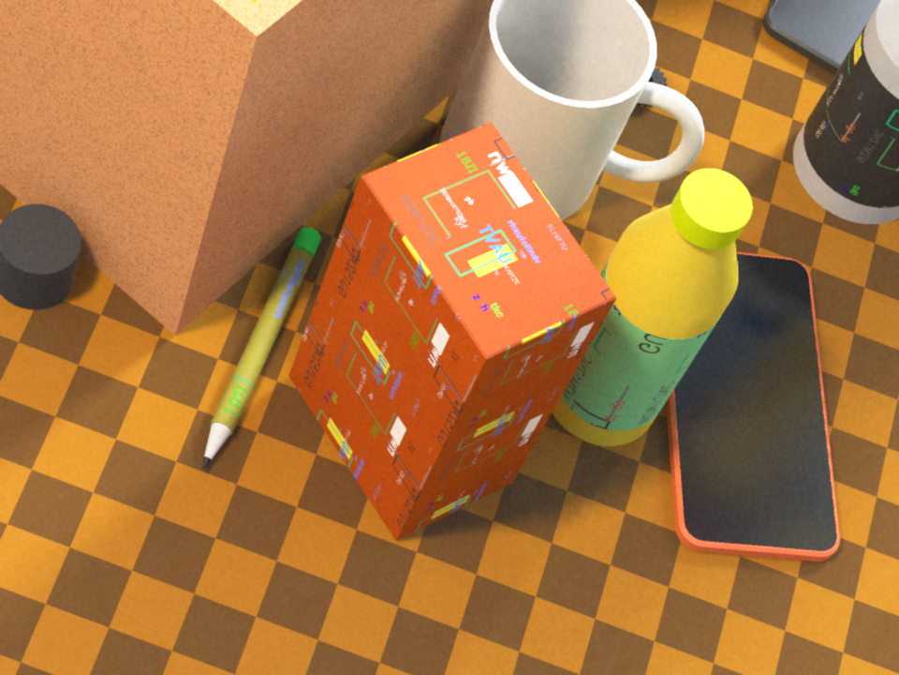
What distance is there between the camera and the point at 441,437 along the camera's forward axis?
967 millimetres

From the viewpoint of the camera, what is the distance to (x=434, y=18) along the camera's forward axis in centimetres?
105.8

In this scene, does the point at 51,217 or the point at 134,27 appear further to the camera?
the point at 51,217

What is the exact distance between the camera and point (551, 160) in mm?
1096

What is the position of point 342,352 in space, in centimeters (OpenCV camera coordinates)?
(-4.5, 0.6, 101.5)

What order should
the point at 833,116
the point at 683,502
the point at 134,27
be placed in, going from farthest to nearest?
the point at 833,116, the point at 683,502, the point at 134,27

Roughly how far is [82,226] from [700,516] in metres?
0.300

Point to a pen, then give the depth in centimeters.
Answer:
(261, 340), 106.6 centimeters

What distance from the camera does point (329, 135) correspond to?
3.445 feet

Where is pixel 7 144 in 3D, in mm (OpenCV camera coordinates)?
(-192, -84, 1060)

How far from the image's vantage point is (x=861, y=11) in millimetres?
1249

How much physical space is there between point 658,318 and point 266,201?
177 millimetres

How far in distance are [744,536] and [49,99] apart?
35.7 centimetres

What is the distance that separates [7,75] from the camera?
102.3cm

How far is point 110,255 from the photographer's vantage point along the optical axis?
1.063m

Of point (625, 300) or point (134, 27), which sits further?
point (625, 300)

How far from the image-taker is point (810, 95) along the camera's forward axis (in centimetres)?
122.4

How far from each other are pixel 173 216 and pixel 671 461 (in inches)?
10.00

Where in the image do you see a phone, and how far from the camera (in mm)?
(756, 426), 1107 mm
